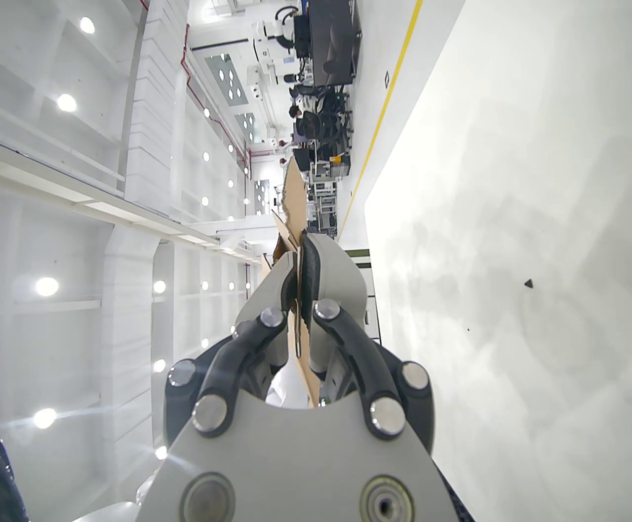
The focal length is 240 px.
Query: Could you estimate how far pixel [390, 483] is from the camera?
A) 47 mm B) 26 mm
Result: A
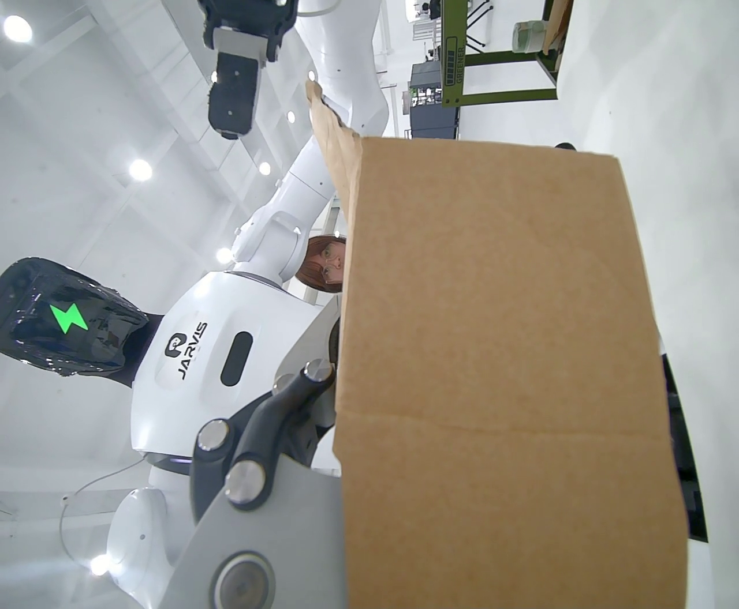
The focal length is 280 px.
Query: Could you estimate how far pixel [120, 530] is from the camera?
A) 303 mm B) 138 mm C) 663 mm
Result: A
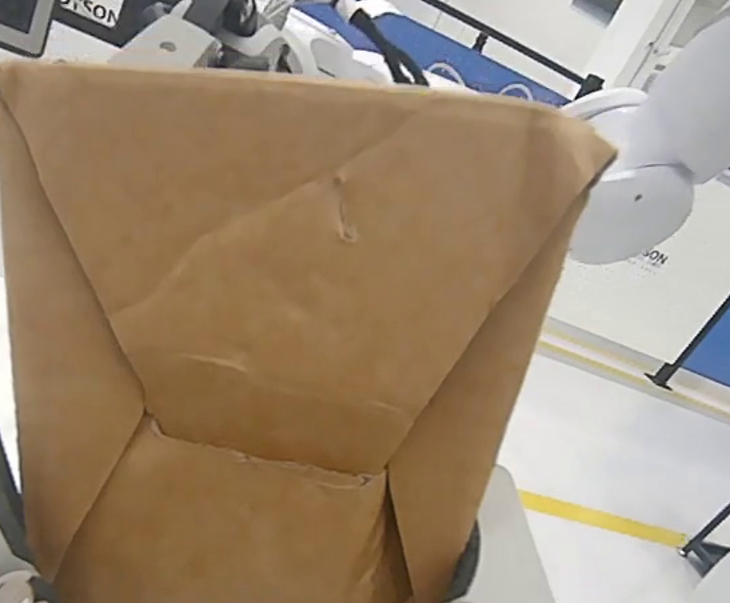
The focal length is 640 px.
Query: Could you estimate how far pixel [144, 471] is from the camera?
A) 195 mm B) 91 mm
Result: B
